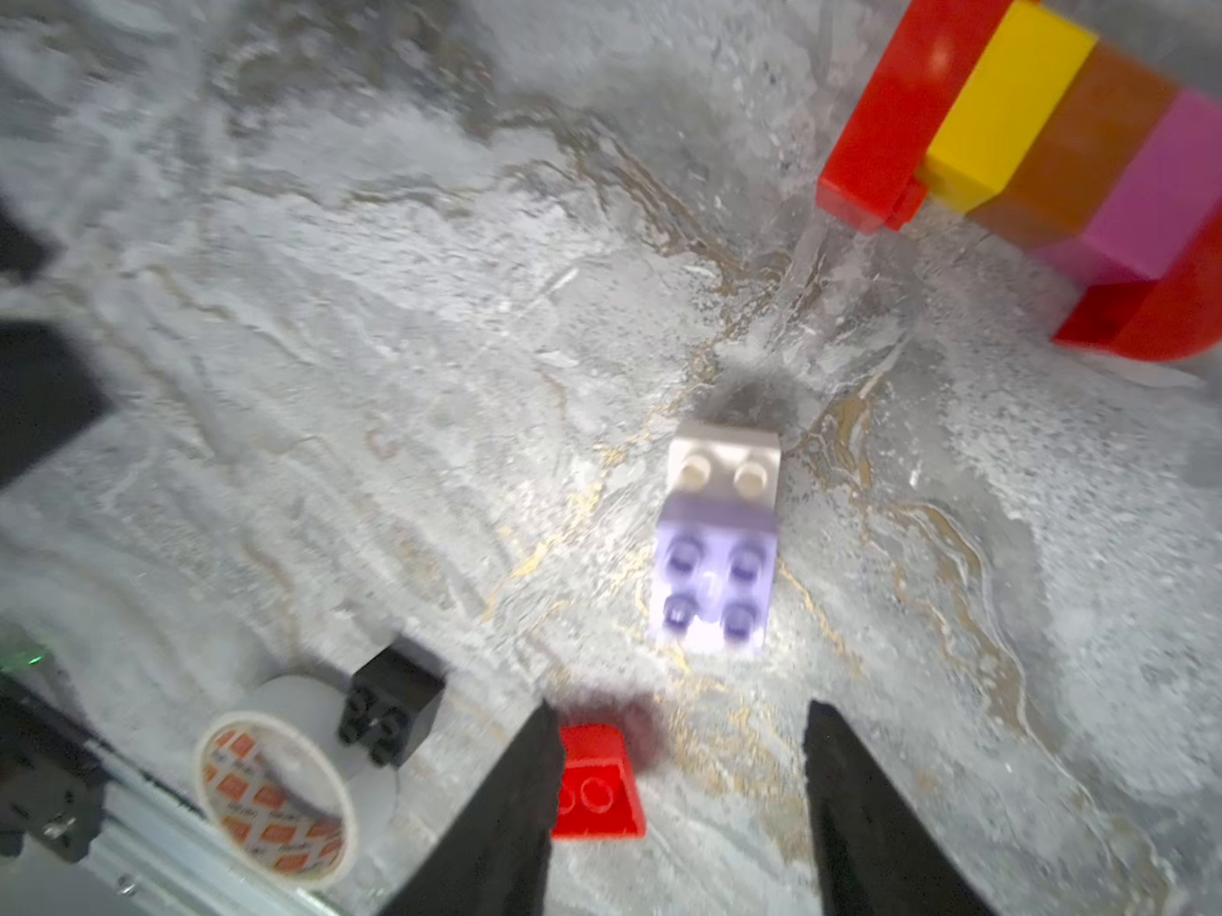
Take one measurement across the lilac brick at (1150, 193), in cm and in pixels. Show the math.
Physical size ≈ 2.0 cm
Edge pixels: (1125, 170), (1196, 235)
Size in pixels = √((1196 − 1125)² + (235 − 170)²) = 96 px
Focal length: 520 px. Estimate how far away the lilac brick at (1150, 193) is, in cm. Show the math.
Distance from the camera = focal length × physical size / size in pixels = 520 × 2.0 / 96 = 10.8 cm
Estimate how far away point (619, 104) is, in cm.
16.2
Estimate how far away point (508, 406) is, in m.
0.192
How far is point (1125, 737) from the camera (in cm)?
16.9
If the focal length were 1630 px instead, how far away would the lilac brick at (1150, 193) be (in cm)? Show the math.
Distance from the camera = focal length × physical size / size in pixels = 1630 × 2.0 / 96 = 34.0 cm
